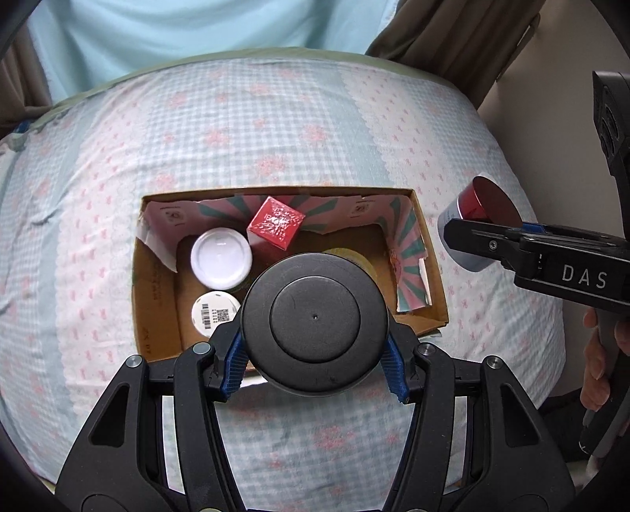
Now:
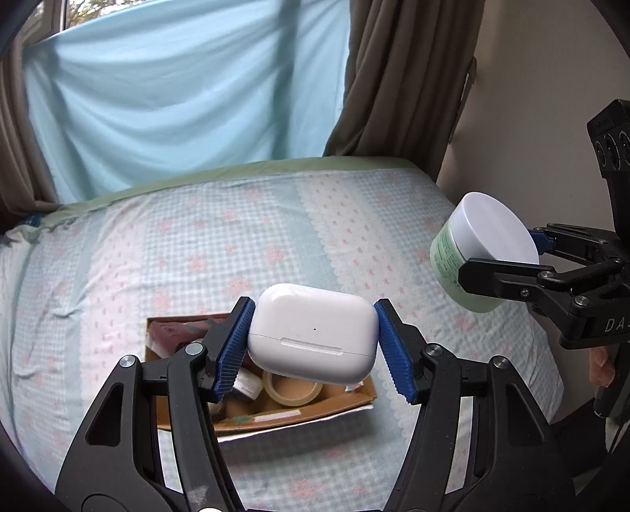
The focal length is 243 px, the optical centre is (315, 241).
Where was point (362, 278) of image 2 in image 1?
[415, 180]
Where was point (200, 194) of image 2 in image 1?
[225, 68]
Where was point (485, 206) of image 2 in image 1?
moved
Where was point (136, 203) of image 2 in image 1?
[144, 80]
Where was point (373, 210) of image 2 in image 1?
[423, 116]
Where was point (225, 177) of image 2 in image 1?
[256, 55]
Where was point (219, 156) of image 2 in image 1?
[245, 44]
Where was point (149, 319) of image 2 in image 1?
[144, 199]
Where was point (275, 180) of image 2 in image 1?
[316, 64]
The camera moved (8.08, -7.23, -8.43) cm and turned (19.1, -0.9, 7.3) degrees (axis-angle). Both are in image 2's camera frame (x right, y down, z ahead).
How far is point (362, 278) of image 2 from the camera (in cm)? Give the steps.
In image 1: (415, 180)
Lens distortion: too large to triangulate
Estimated depth ≈ 50.4 cm
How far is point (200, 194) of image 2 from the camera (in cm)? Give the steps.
In image 1: (225, 68)
Lens distortion: too large to triangulate
Estimated depth ≈ 60.2 cm
